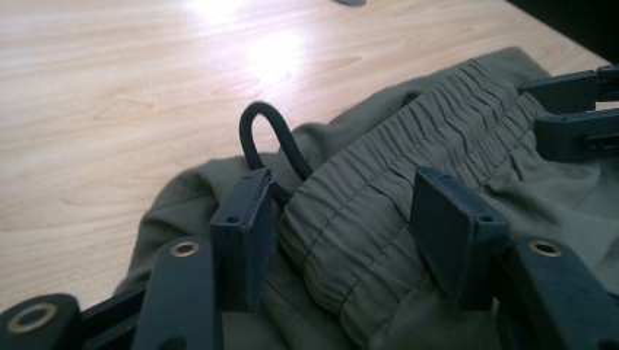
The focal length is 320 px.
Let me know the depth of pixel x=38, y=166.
I'd estimate 15.7cm.
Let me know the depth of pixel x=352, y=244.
I'd estimate 9.9cm.
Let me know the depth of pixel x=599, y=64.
I'd estimate 37.2cm.
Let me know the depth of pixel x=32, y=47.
I'd estimate 20.6cm.
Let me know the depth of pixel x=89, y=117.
I'd estimate 18.2cm.
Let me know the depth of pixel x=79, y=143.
I'd estimate 17.0cm.
